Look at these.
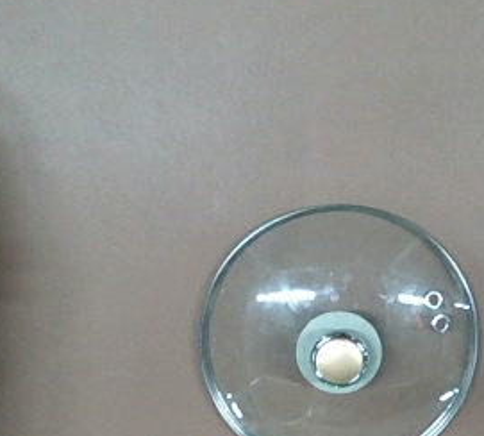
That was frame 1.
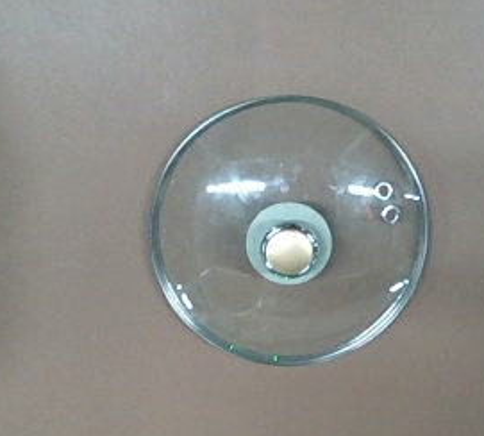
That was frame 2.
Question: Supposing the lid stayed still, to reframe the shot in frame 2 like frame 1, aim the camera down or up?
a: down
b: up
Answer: b

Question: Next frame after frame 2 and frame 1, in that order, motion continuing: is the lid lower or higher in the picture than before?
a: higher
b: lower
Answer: b

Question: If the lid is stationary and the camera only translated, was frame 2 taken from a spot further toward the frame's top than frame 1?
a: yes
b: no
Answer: b

